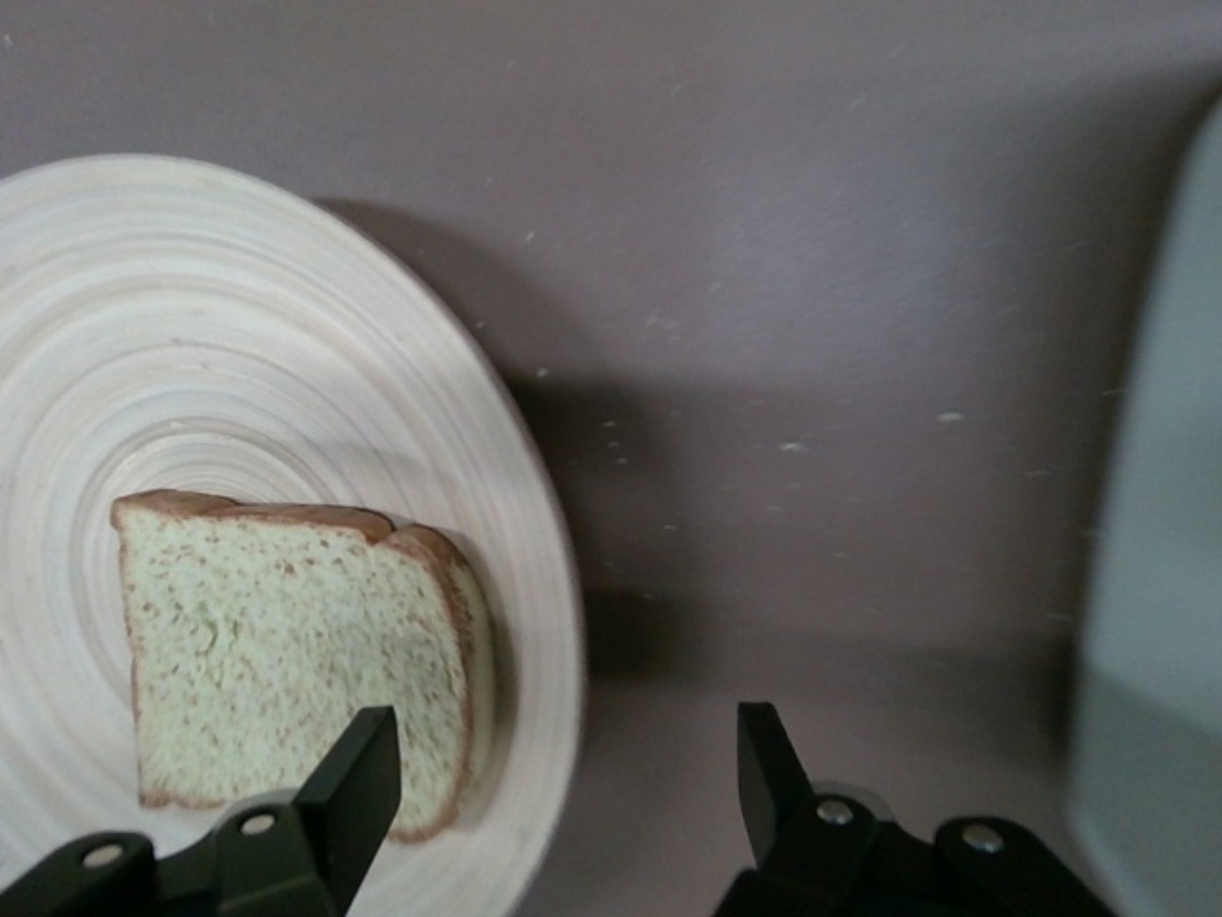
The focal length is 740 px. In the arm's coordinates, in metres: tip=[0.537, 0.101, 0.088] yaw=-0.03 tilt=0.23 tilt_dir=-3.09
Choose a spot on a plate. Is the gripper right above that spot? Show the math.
Plate: at (205, 335)
Where the gripper would land: (644, 599)
Offset right in the image ≈ -0.147 m
Offset up in the image ≈ 0.092 m
Image right, in the arm's axes = (cos(yaw), sin(yaw)) = (cos(-0.03), sin(-0.03)) = (1.000, -0.030)
Image up, in the arm's axes = (-sin(yaw), cos(yaw)) = (0.030, 1.000)
Move = offset right × image right + offset up × image up = -0.147 × (1.000, -0.030) + 0.092 × (0.030, 1.000) = (-0.144, 0.096) m
Target = tip + move = (0.537, 0.101) + (-0.144, 0.096) = (0.393, 0.197) m
Distance to move = √((-0.144)² + 0.096²) = 0.173 m
Lined up (within 0.02 m)? 0.173 ≥ 0.02, so no
